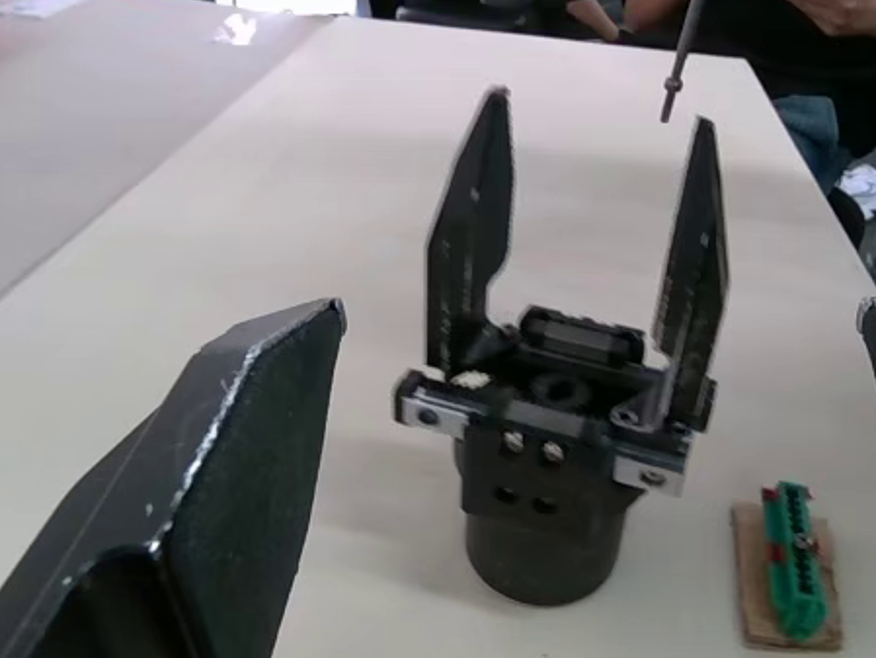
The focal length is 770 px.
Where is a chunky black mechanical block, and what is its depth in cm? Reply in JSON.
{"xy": [564, 426], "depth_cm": 18.6}
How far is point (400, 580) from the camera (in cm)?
22.0
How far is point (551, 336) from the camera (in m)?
0.221
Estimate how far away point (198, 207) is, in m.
0.391
